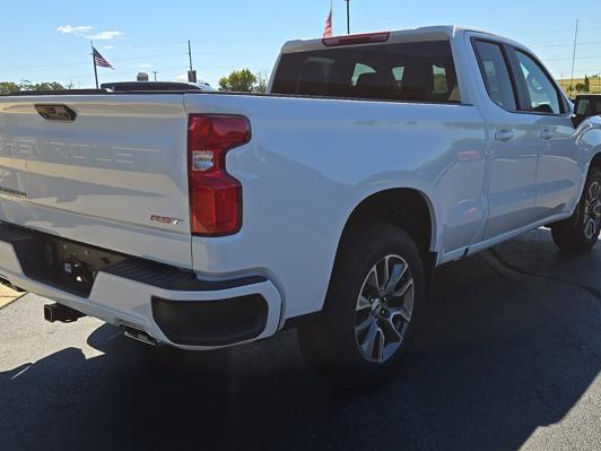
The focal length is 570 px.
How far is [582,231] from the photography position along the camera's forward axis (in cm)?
570

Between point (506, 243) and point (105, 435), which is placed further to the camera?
point (506, 243)

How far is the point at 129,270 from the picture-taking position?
2.40 m

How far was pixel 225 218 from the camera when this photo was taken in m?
2.19

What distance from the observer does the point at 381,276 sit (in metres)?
3.10

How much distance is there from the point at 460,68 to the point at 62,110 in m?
2.52

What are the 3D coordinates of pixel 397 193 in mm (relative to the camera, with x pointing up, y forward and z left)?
(176, 3168, -537)

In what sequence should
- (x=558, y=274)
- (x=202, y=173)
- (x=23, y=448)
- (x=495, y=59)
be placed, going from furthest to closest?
(x=558, y=274), (x=495, y=59), (x=23, y=448), (x=202, y=173)

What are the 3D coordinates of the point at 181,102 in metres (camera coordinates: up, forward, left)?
(0.47, 2.16, 0.45)

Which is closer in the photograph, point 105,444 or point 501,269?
point 105,444

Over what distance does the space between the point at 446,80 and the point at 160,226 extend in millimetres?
2452

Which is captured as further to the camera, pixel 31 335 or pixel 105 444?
pixel 31 335

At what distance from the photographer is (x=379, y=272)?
10.1 ft

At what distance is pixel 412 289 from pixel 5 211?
235cm

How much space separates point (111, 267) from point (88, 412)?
0.97 meters

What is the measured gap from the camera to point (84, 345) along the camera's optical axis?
3806mm

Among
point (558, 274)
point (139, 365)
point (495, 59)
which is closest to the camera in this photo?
point (139, 365)

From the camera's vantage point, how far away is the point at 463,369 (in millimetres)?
3399

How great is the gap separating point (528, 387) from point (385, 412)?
865 millimetres

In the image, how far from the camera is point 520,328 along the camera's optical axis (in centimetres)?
401

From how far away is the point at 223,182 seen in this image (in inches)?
85.4

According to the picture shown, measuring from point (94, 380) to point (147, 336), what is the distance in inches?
43.3

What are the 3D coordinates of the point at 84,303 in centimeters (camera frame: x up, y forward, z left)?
(-36, 260, 99)
